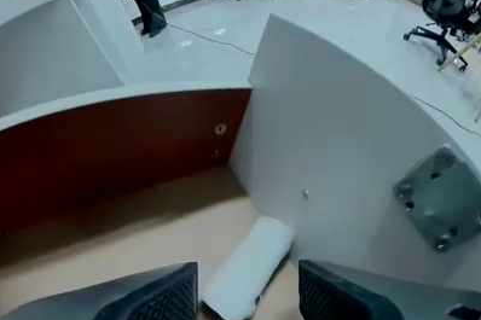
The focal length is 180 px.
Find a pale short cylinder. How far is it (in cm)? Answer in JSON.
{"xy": [250, 267], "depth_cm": 13.1}
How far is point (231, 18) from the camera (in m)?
1.402
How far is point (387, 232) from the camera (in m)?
0.092
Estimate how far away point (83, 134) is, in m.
0.094
